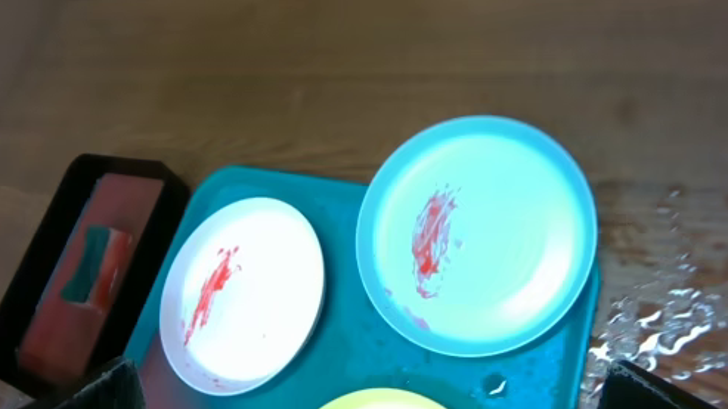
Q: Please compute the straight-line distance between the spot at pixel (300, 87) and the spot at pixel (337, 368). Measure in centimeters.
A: The distance is about 32.2 cm.
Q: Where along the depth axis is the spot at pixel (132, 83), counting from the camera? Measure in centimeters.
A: It's about 71.6 cm away.
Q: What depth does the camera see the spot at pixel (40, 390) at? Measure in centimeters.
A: It's about 50.9 cm away.
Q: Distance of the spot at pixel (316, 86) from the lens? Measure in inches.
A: 21.6 in or so.
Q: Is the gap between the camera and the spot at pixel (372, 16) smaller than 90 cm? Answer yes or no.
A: yes
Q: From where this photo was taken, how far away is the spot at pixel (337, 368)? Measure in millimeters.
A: Roughly 397 mm.
